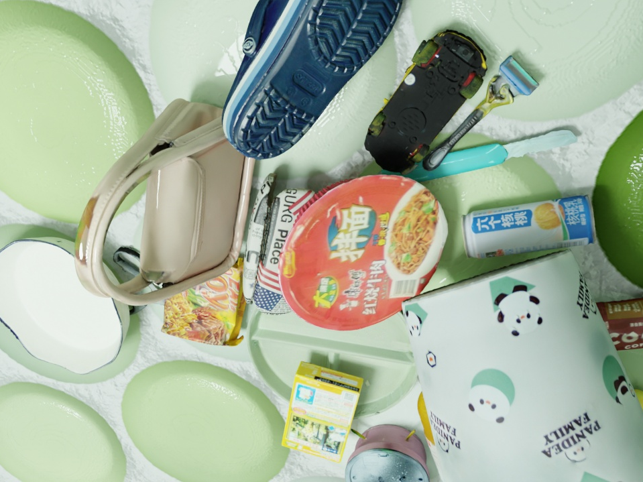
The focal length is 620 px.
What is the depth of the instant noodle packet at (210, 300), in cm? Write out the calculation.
Opposite edges: (239, 258), (239, 342)
Actual span across the view ≈ 10.7 cm
Span in pixels = 342 - 258 = 84 px
Distance from the camera = focal length × actual span / span in pixels = 620 × 10.7 / 84 = 79.0 cm
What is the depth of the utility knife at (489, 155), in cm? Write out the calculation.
Opposite edges: (402, 175), (577, 137)
Actual span across the view ≈ 19.1 cm
Span in pixels = √((577 - 402)² + (175 - 137)²) = 179 px
Distance from the camera = focal length × actual span / span in pixels = 620 × 19.1 / 179 = 66.2 cm
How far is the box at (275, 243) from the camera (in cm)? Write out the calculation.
Opposite edges: (293, 188), (268, 313)
Actual span across the view ≈ 14.8 cm
Span in pixels = √((293 - 268)² + (313 - 188)²) = 127 px
Distance from the camera = focal length × actual span / span in pixels = 620 × 14.8 / 127 = 72.3 cm
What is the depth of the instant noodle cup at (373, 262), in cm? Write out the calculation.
Opposite edges: (282, 251), (443, 250)
Actual span across the view ≈ 17.6 cm
Span in pixels = √((443 - 282)² + (251 - 250)²) = 161 px
Distance from the camera = focal length × actual span / span in pixels = 620 × 17.6 / 161 = 67.8 cm
